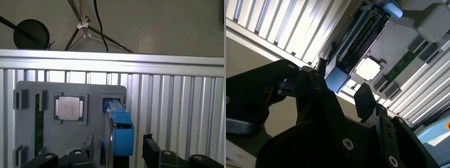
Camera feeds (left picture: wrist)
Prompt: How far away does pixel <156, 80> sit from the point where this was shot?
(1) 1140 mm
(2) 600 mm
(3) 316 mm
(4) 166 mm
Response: 3

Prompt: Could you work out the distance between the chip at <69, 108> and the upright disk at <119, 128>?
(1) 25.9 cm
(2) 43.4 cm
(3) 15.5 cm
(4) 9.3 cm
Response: 3

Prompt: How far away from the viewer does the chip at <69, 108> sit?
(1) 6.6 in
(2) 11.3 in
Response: 2

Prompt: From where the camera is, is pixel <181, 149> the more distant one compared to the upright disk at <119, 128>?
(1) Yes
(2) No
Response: 1

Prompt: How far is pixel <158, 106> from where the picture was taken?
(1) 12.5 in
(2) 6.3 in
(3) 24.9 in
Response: 1

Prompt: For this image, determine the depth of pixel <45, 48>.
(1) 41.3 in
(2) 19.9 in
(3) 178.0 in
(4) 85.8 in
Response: 1

